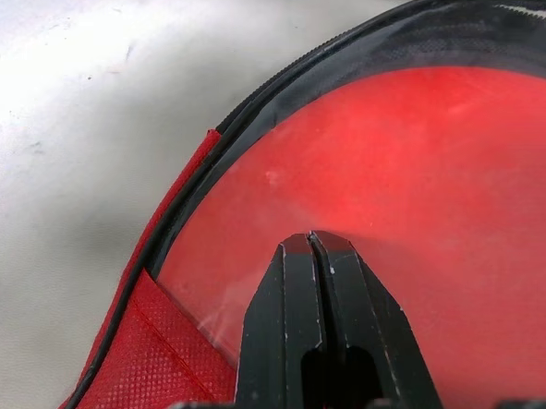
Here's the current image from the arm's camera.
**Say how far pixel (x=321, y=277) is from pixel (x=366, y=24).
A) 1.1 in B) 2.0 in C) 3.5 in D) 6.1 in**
C

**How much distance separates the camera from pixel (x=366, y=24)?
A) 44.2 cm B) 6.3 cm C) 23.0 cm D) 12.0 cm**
D

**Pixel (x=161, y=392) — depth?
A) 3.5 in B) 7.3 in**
A

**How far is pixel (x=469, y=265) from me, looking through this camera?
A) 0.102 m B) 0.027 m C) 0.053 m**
A

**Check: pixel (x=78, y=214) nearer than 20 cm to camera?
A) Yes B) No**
A

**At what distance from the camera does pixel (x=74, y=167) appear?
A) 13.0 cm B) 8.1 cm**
A

